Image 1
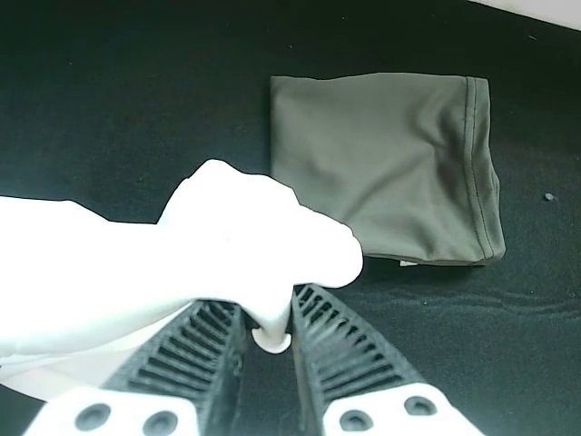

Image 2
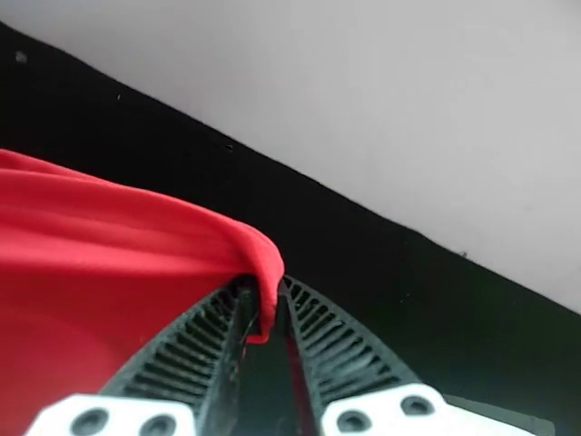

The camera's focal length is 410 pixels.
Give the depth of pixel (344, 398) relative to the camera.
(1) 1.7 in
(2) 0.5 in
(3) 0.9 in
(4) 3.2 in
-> 4
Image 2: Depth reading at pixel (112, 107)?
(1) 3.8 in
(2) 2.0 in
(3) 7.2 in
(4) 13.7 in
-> 4
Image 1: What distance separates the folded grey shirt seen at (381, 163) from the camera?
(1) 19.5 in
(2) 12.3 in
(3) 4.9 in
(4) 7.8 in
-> 2
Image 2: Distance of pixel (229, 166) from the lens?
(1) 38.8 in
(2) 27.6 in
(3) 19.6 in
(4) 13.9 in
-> 4
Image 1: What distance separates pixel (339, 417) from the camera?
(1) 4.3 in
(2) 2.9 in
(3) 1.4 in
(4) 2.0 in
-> 2
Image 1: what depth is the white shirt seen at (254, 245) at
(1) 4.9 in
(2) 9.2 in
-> 1
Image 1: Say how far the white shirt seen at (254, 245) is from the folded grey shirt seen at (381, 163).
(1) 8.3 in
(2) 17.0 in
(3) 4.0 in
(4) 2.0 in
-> 1
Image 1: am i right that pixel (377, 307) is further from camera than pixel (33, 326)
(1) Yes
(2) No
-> 1
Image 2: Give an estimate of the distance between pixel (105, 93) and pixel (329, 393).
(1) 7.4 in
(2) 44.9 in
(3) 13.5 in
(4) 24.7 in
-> 3
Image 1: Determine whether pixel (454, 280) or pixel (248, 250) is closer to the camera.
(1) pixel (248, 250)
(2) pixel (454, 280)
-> 1
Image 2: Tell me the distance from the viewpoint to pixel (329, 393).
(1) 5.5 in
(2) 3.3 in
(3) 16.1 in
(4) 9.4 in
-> 2
